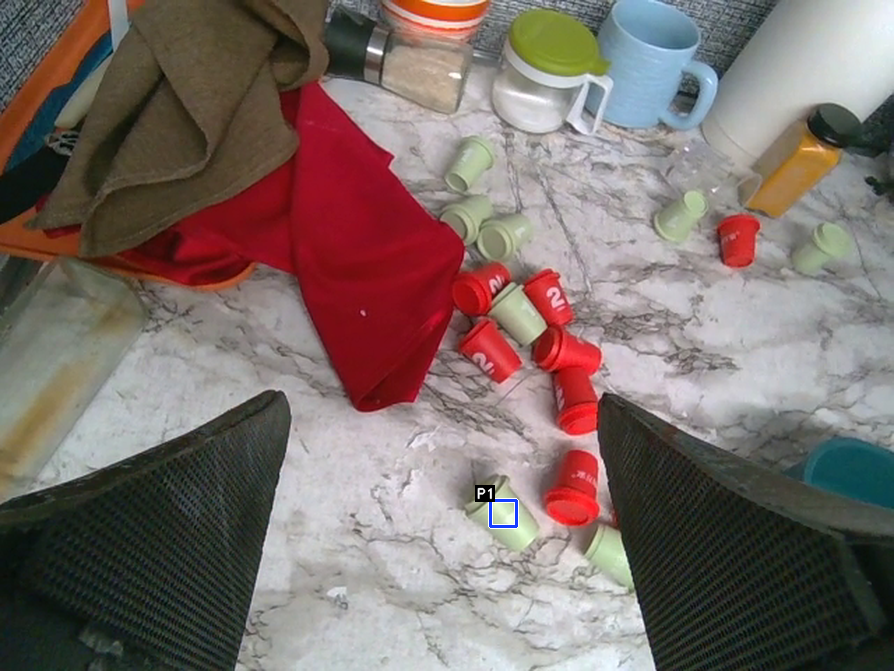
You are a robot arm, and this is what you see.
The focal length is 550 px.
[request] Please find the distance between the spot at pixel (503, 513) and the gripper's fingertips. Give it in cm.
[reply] 21 centimeters
